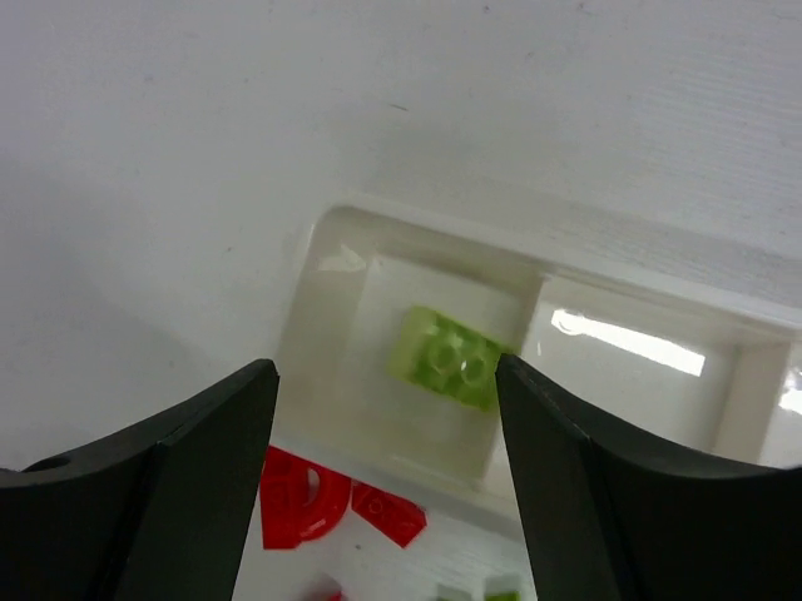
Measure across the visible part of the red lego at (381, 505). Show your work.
True span ≈ 3.5 cm
Opposite edges: (355, 485), (417, 533)
Span in the image = sqrt((417 - 355)^2 + (533 - 485)^2) = 78 px
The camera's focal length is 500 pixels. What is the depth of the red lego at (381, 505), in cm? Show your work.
Distance from the camera = focal length * true span / span in the image = 500 * 3.5 / 78 = 22.4 cm
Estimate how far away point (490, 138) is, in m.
0.237
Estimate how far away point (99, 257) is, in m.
0.276
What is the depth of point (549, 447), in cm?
9.9
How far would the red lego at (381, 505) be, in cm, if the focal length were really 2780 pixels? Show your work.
Distance from the camera = focal length * true span / span in the image = 2780 * 3.5 / 78 = 124.7 cm
